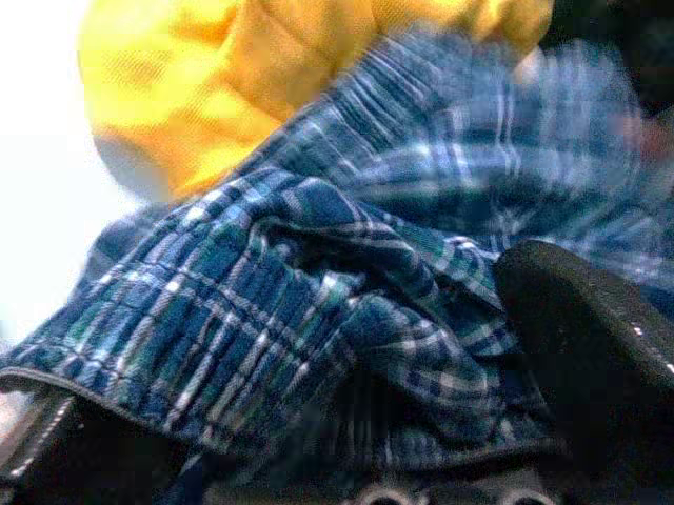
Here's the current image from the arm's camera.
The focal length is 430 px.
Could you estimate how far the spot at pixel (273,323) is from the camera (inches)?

About 2.7 in

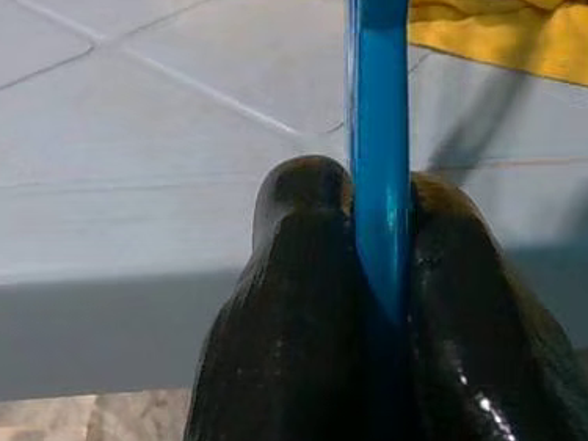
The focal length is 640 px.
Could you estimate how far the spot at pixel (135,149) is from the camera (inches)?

About 7.5 in

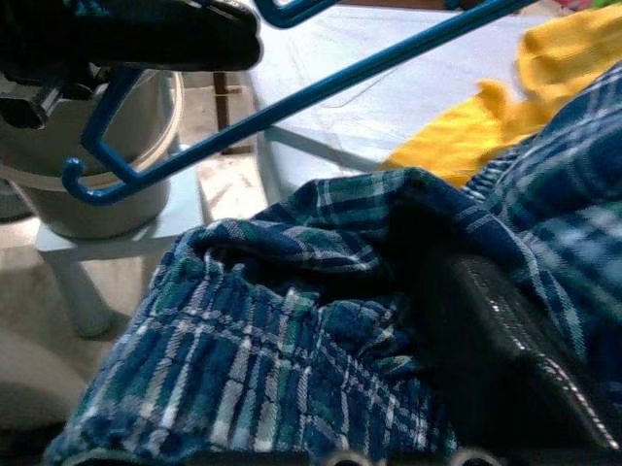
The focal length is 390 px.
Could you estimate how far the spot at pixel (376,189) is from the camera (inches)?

About 3.6 in

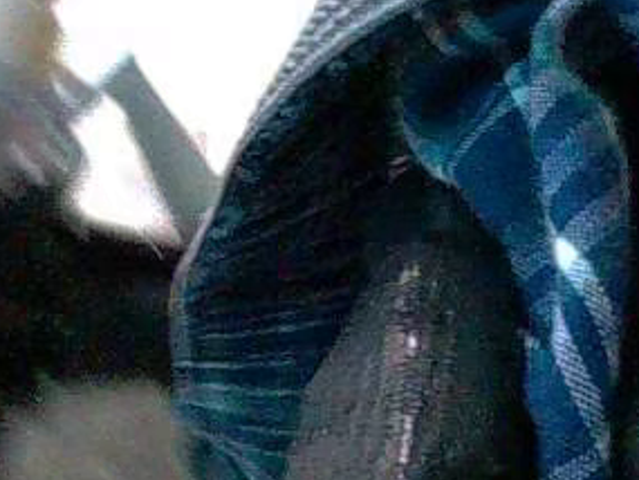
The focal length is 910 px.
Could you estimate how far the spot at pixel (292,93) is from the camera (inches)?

About 3.2 in

